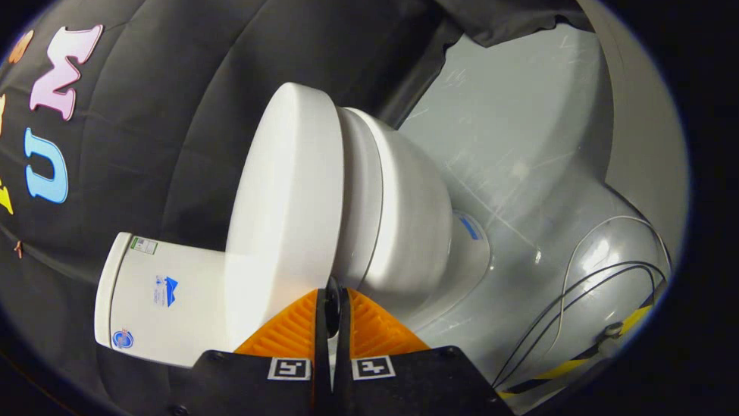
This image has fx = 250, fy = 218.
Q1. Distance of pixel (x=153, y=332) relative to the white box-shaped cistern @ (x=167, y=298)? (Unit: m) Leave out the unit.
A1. 0.096

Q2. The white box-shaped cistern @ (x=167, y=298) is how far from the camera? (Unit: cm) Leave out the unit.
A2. 33.7

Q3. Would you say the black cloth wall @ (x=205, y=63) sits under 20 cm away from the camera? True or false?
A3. False

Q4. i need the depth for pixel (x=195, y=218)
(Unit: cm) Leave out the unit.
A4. 69.3

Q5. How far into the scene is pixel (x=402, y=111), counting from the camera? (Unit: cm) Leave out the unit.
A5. 74.7

